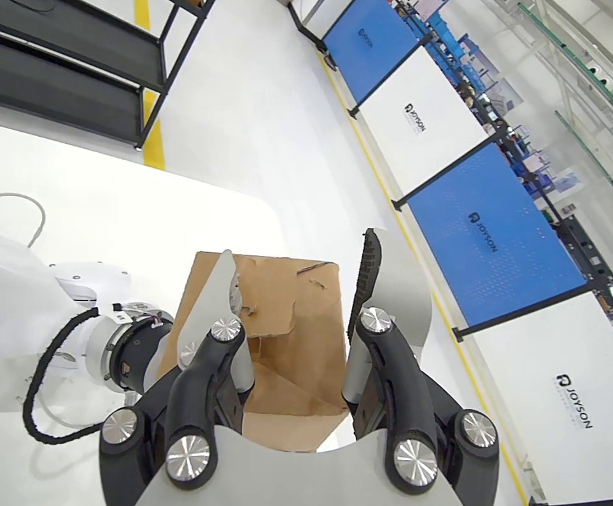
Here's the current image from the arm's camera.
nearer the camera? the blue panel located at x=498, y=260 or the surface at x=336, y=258 The surface at x=336, y=258.
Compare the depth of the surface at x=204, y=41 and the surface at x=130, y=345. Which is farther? The surface at x=204, y=41.
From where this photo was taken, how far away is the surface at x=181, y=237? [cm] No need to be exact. 54 centimetres.
